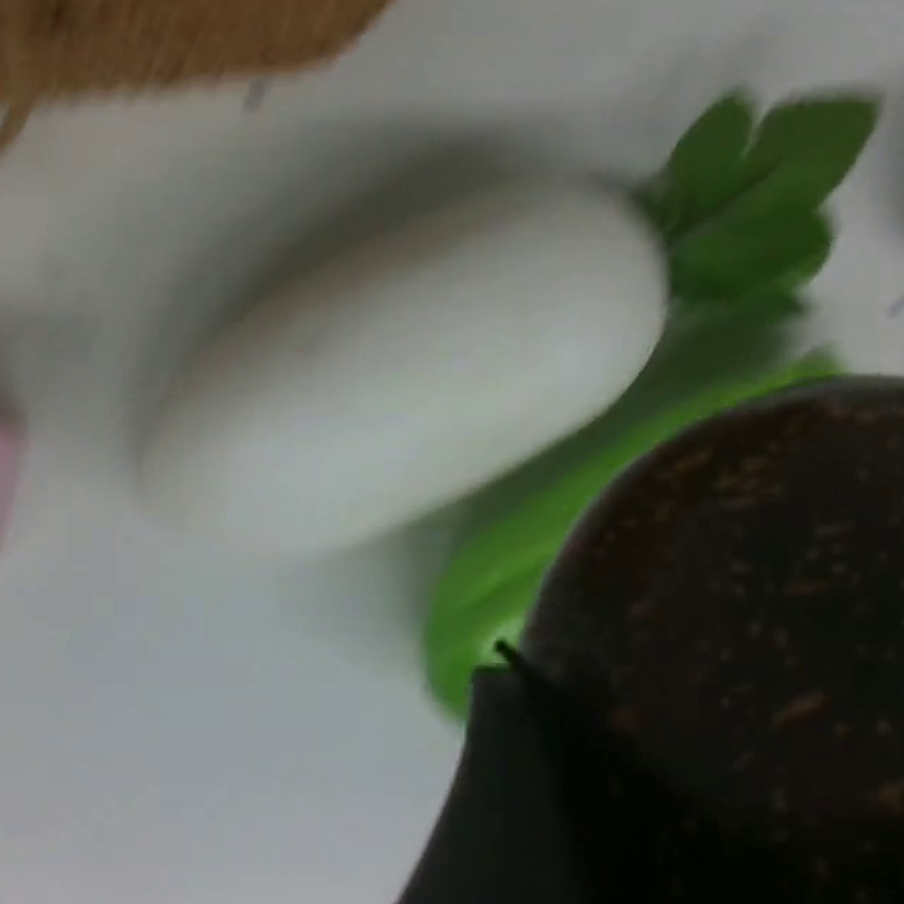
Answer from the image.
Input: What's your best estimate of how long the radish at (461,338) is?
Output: roughly 13.4 centimeters
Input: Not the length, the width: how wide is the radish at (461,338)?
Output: roughly 5.9 centimeters
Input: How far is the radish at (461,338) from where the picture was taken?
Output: roughly 27.1 centimeters
